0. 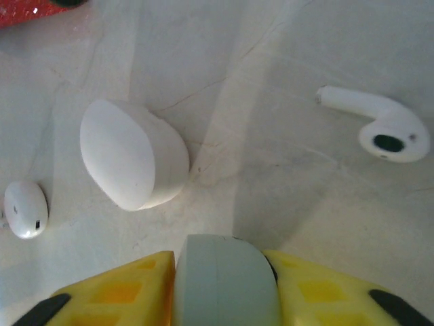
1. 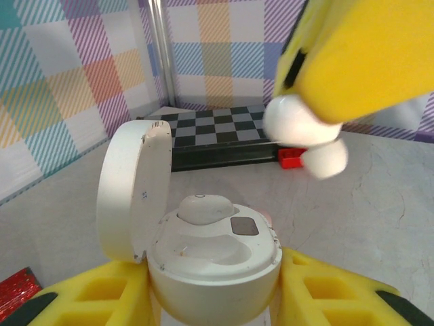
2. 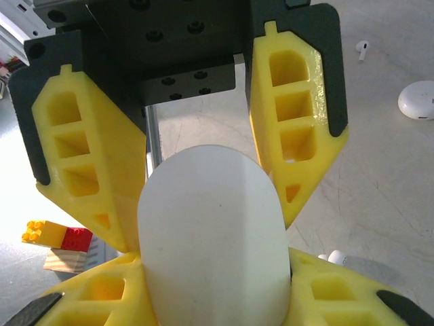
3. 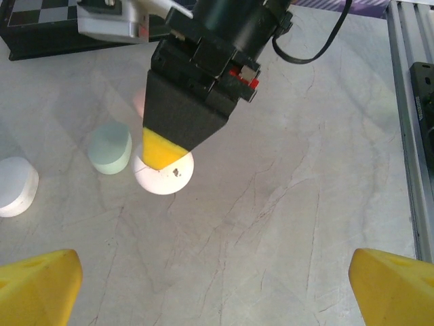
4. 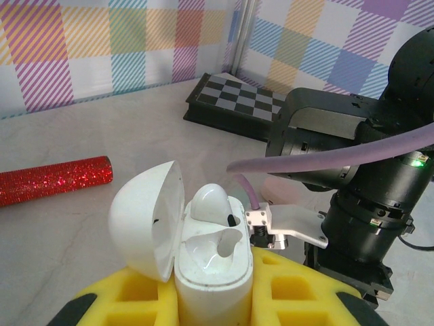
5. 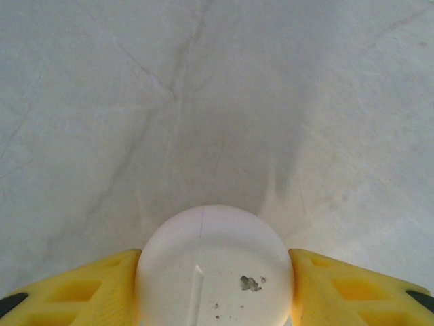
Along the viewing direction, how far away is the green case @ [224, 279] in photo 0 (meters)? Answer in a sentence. Judging by eye, the green case @ [224, 279] in photo 0 is 0.068 m from the camera.
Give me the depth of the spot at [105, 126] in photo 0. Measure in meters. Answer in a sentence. The depth of the spot at [105, 126] in photo 0 is 0.117 m.
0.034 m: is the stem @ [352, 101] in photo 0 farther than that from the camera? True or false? True.
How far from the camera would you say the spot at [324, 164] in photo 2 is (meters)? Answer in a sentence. Along the camera's viewing axis, the spot at [324, 164] in photo 2 is 0.080 m out.
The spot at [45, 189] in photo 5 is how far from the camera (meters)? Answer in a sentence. The camera sees the spot at [45, 189] in photo 5 at a depth of 0.096 m.
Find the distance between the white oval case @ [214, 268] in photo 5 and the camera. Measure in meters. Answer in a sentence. The distance between the lens and the white oval case @ [214, 268] in photo 5 is 0.070 m.
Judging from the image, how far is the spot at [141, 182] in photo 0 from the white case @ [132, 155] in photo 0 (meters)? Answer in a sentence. The vector from the spot at [141, 182] in photo 0 to the white case @ [132, 155] in photo 0 has a length of 0.012 m.
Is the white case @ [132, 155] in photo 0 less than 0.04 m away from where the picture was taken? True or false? False.
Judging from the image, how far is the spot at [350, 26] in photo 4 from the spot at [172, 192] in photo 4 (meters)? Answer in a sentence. The 3D distance between the spot at [350, 26] in photo 4 and the spot at [172, 192] in photo 4 comes to 0.735 m.
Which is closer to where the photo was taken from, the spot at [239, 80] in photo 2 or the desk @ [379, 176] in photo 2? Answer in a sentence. Of the two, the spot at [239, 80] in photo 2 and the desk @ [379, 176] in photo 2, the one nearest the camera is the desk @ [379, 176] in photo 2.
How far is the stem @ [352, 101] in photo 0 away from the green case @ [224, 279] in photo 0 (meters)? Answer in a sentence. The distance of the stem @ [352, 101] in photo 0 from the green case @ [224, 279] in photo 0 is about 0.062 m.
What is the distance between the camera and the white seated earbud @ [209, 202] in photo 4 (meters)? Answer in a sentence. Relative to the camera, the white seated earbud @ [209, 202] in photo 4 sits at a depth of 0.084 m.
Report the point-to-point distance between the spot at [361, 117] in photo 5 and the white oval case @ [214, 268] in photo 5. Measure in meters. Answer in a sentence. In the real scene, the spot at [361, 117] in photo 5 and the white oval case @ [214, 268] in photo 5 are separated by 0.075 m, point to point.
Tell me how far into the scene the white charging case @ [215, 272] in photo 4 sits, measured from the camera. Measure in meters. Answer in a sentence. The distance from the camera to the white charging case @ [215, 272] in photo 4 is 0.062 m.
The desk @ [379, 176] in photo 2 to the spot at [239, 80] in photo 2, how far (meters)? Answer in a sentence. The direct distance between the desk @ [379, 176] in photo 2 and the spot at [239, 80] in photo 2 works out to 0.253 m.
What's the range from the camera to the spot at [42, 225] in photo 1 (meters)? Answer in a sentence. The distance between the camera and the spot at [42, 225] in photo 1 comes out to 0.405 m.
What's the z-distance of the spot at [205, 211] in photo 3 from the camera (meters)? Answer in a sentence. Judging by eye, the spot at [205, 211] in photo 3 is 0.265 m from the camera.
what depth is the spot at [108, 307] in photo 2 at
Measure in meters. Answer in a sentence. The estimated depth of the spot at [108, 307] in photo 2 from the camera is 0.058 m.
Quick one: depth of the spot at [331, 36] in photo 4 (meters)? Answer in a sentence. Measured from the camera, the spot at [331, 36] in photo 4 is 0.669 m away.
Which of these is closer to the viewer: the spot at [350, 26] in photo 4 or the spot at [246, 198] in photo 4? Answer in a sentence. Comparing the spot at [350, 26] in photo 4 and the spot at [246, 198] in photo 4, the smaller distance from the camera belongs to the spot at [246, 198] in photo 4.
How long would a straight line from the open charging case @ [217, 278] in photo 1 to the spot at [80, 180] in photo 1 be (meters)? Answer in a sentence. Between the open charging case @ [217, 278] in photo 1 and the spot at [80, 180] in photo 1, the distance is 0.507 m.
